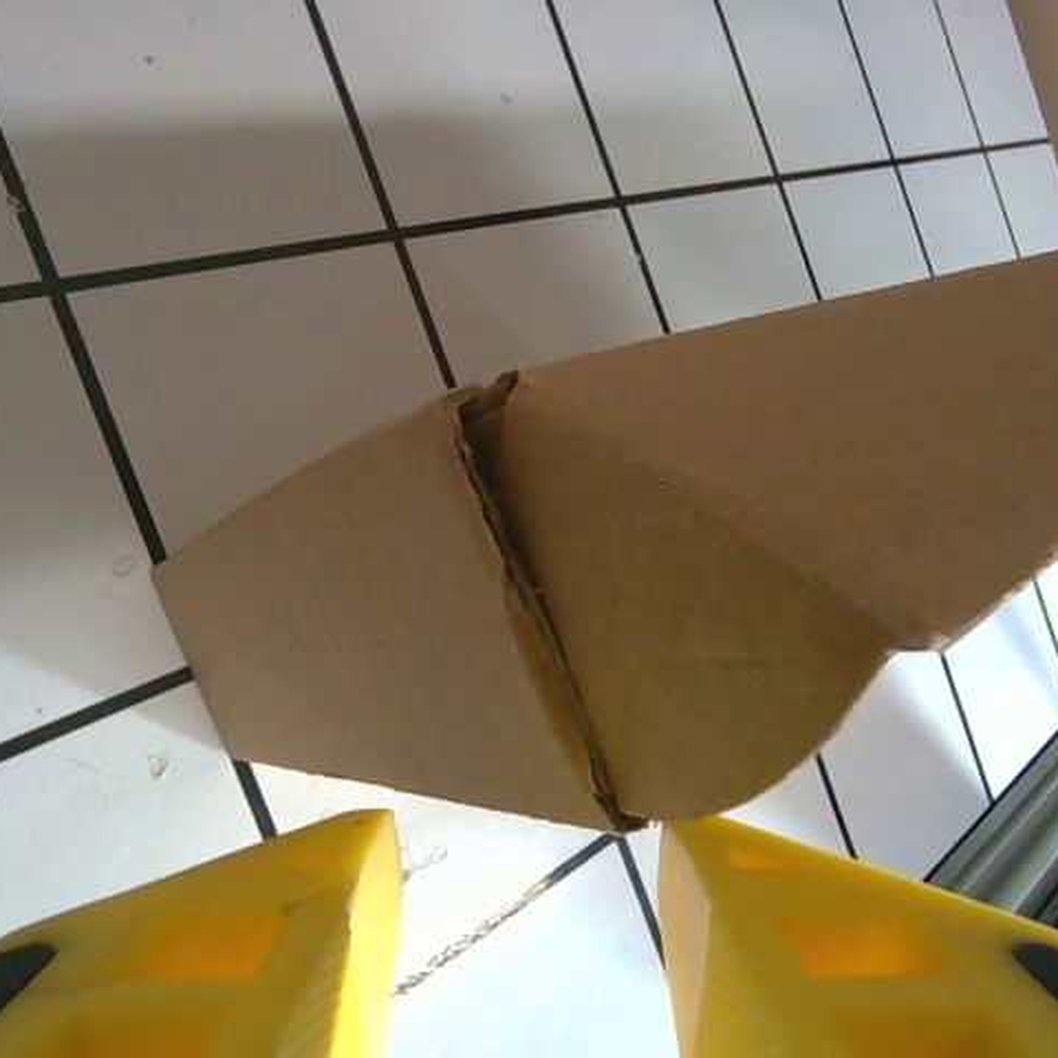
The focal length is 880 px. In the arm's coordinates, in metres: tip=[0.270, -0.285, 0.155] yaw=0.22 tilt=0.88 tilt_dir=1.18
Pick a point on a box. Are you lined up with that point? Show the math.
Box: pixel (695, 554)
Spot straight below the gripper: (179, 781)
Error right in the image ~ -0.001 m
Error up in the image ~ 0.028 m
Image right, in the arm's axes = (cos(yaw), sin(yaw)) = (cos(0.22), sin(0.22)) = (0.976, 0.218)
Image up, in the arm's axes = (-sin(yaw), cos(yaw)) = (-0.218, 0.976)
Move = error right * image right + error up * image up = -0.001 * (0.976, 0.218) + 0.028 * (-0.218, 0.976) = (-0.007, 0.027) m
Goal = tip + move = (0.270, -0.285) + (-0.007, 0.027) = (0.263, -0.258) m
Distance to move = sqrt((-0.007)**2 + 0.027**2) = 0.028 m
Lined up (within 0.02 m)? 0.028 >= 0.02, so no
